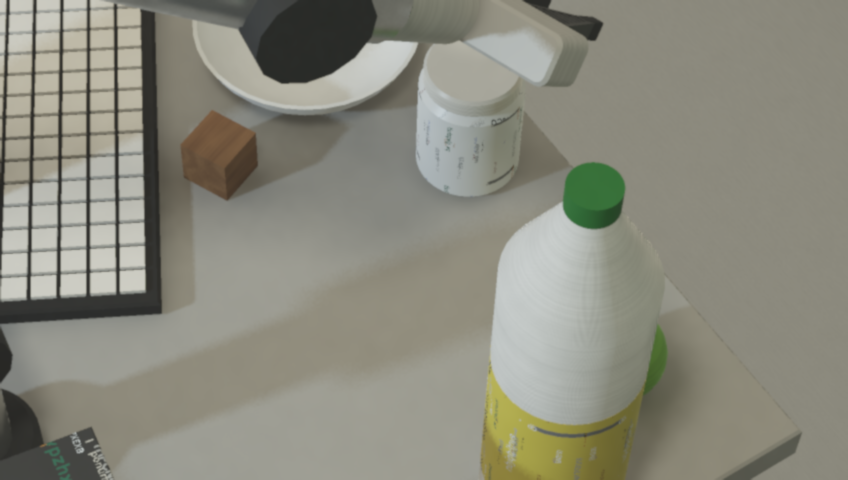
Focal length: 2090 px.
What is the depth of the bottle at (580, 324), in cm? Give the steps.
Actual size: about 8.5 cm
Edges: (494, 316), (655, 332)
Size in the image = sqrt((655 - 494)^2 + (332 - 316)^2) = 162 px
Depth = focal length * actual size / size in the image = 2090 * 8.5 / 162 = 109.7 cm
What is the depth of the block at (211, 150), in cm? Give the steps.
Actual size: about 5.2 cm
Edges: (187, 137), (251, 172)
Size in the image = sqrt((251 - 187)^2 + (172 - 137)^2) = 73 px
Depth = focal length * actual size / size in the image = 2090 * 5.2 / 73 = 148.9 cm
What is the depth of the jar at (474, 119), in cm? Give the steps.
Actual size: about 6.8 cm
Edges: (417, 114), (521, 124)
Size in the image = sqrt((521 - 417)^2 + (124 - 114)^2) = 104 px
Depth = focal length * actual size / size in the image = 2090 * 6.8 / 104 = 136.7 cm
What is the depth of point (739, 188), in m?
2.456
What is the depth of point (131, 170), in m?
1.400
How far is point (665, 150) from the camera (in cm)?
248.7
